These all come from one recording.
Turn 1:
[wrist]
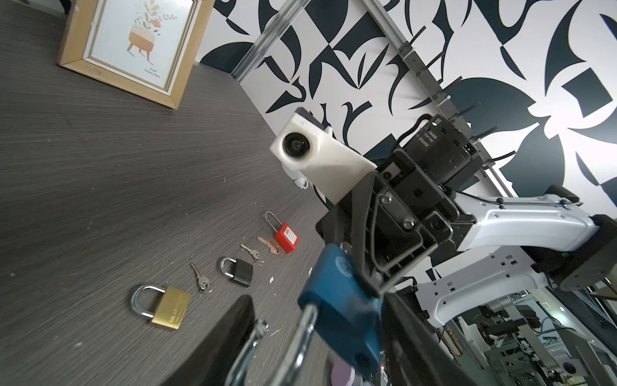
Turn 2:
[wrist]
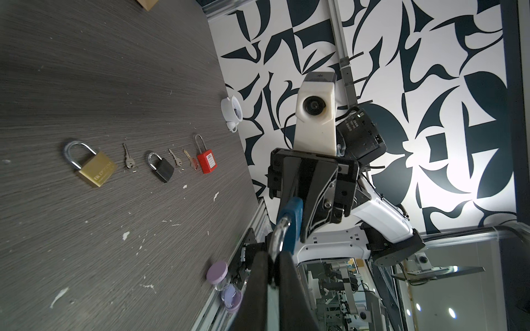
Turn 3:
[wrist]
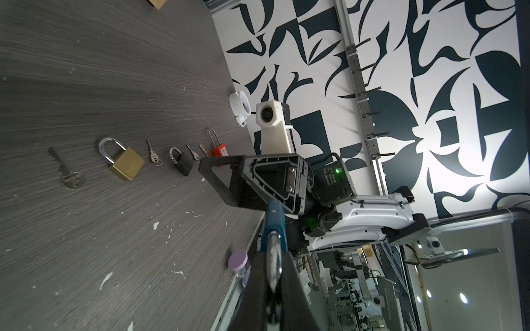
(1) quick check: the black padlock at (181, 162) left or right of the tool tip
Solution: From what I can see, left.
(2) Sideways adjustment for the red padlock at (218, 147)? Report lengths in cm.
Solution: For the red padlock at (218, 147): 12.2 cm left.
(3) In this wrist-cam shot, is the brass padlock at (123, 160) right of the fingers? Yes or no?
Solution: No.
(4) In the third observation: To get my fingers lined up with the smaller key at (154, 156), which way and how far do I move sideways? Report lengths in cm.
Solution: I'd say 18.0 cm left.
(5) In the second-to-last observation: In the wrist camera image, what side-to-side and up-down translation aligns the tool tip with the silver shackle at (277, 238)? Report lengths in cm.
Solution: Slide 0.4 cm right and 1.1 cm up.
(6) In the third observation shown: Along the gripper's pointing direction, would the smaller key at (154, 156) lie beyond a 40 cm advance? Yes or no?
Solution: No.
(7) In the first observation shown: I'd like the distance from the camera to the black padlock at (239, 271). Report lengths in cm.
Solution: 31.0 cm, roughly.
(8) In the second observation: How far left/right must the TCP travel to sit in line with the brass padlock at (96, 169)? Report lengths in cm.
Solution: Around 20.9 cm left.
